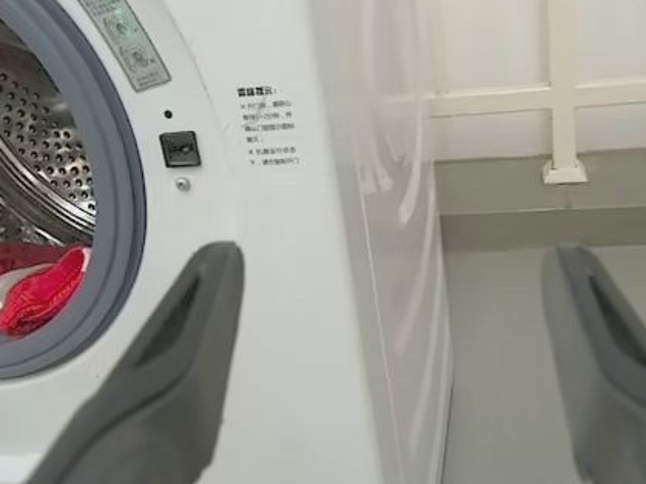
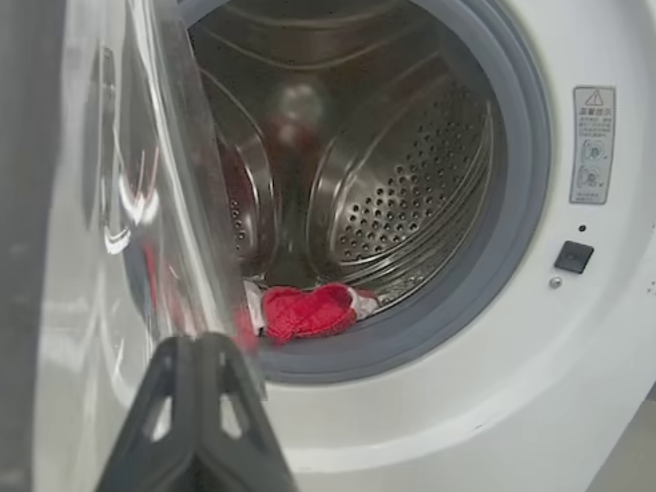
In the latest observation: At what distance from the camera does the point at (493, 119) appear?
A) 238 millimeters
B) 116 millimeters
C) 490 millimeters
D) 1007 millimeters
C
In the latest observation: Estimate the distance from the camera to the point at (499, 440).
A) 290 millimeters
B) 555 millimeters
B
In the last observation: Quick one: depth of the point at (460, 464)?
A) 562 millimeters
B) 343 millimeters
A
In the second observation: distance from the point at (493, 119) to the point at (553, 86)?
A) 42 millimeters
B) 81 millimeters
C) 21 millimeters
A
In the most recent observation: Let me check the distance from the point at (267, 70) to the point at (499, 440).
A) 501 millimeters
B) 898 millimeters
A
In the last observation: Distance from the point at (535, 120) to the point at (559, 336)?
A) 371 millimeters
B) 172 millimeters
B
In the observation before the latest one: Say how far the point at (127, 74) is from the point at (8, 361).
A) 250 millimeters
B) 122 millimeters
A
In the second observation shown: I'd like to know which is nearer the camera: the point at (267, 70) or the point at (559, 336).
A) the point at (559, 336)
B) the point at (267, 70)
A
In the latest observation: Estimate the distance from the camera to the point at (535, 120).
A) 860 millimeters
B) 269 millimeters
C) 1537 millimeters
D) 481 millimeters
D
